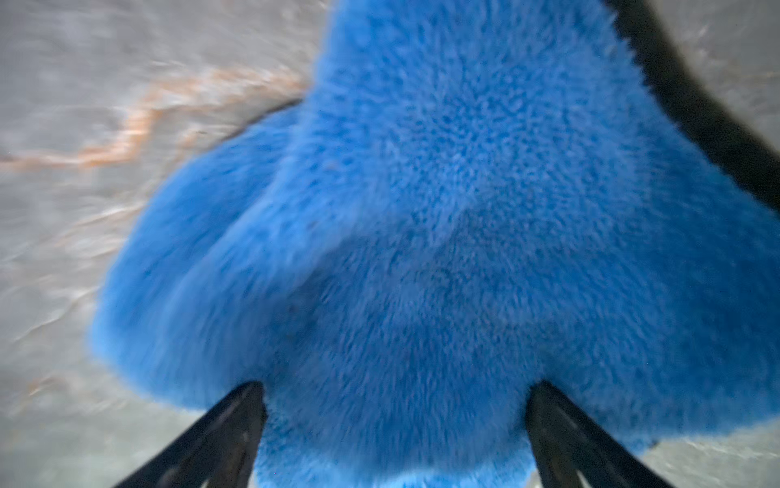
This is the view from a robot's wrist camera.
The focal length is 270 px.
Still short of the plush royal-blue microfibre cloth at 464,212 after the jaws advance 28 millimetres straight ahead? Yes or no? No
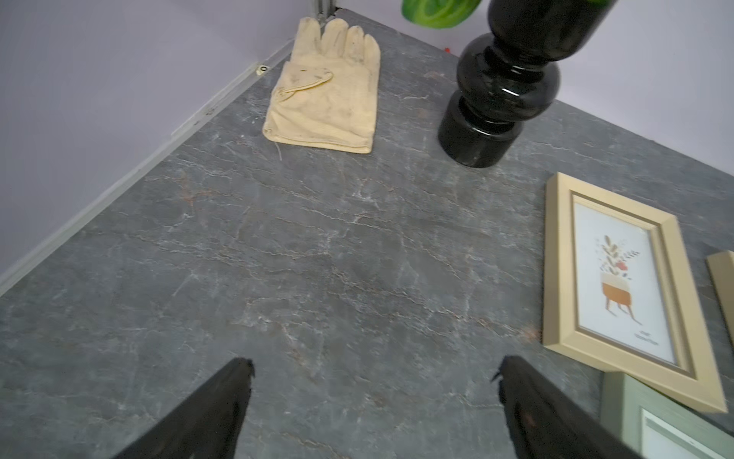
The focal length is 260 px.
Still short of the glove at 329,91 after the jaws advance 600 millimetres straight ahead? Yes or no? No
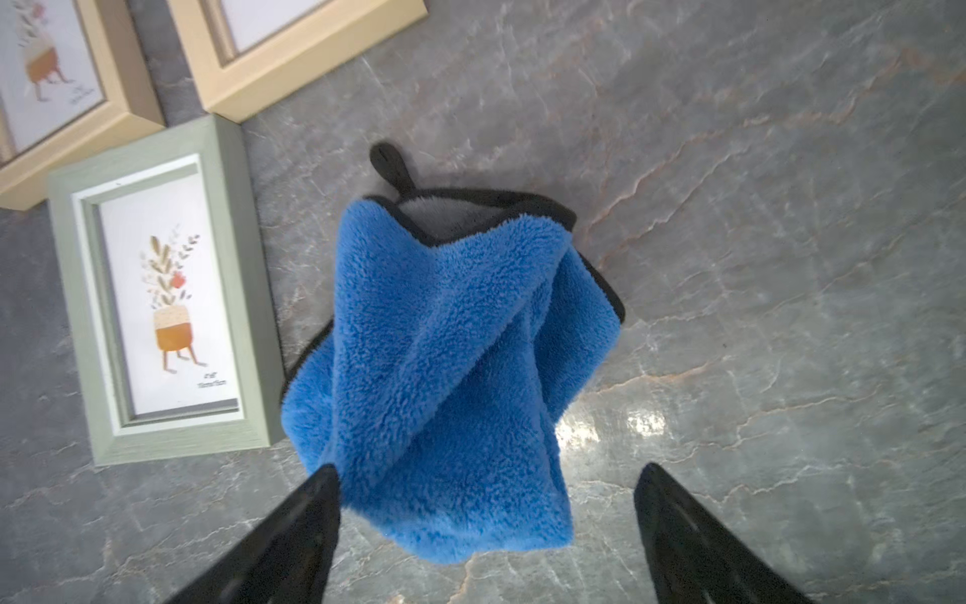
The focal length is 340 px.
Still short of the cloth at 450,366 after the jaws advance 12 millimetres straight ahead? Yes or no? Yes
